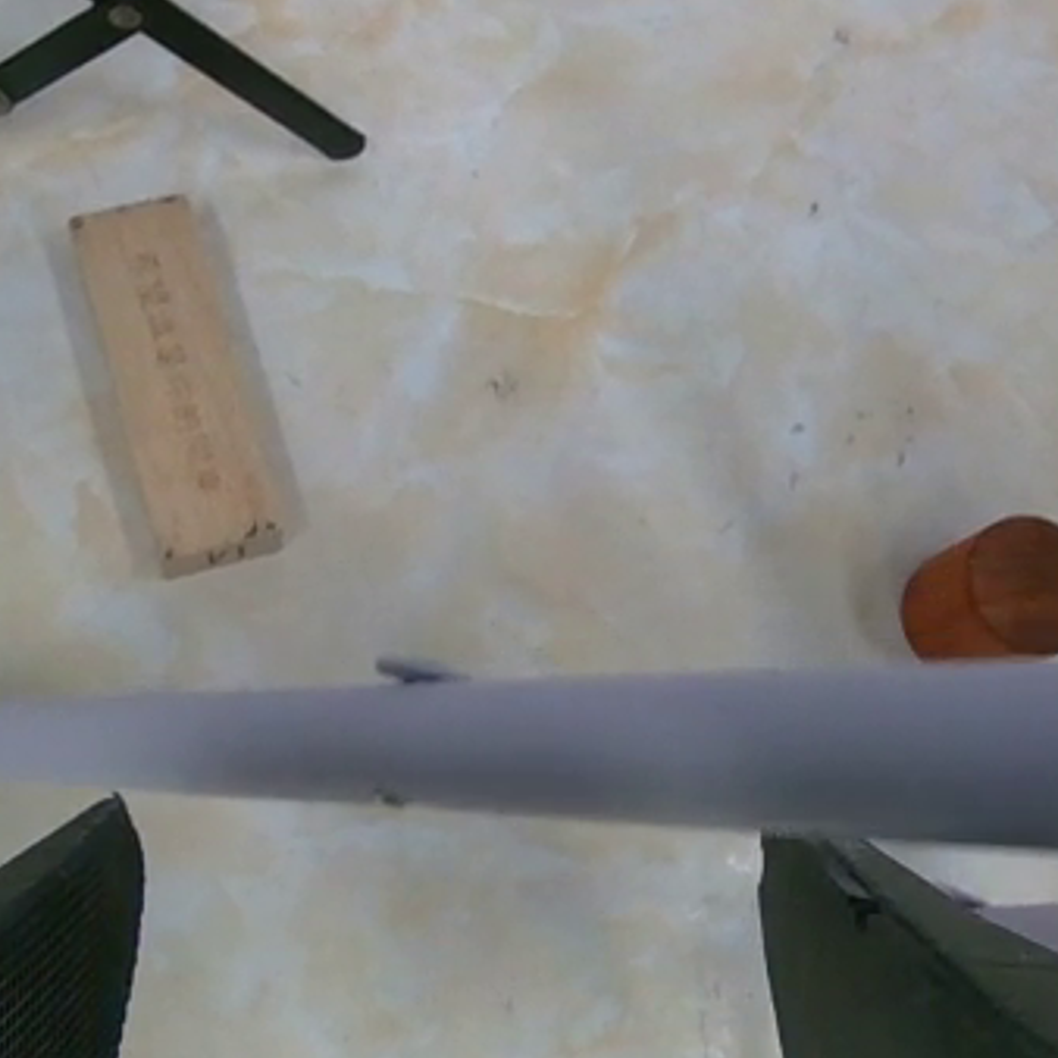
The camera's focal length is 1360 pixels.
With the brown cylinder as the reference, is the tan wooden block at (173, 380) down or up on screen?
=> up
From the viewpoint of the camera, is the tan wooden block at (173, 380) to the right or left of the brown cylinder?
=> left
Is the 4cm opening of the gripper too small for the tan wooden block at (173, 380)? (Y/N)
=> N
